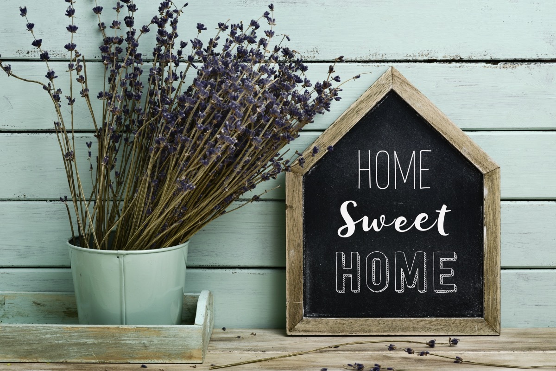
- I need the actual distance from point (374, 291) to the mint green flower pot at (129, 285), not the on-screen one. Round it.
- 26 cm
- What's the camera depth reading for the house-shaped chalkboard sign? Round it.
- 68 cm
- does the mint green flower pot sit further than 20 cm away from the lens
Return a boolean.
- true
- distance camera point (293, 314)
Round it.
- 67 cm
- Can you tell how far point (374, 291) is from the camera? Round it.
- 68 cm
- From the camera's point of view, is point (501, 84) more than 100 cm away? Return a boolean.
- false
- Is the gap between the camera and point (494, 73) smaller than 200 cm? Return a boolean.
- true
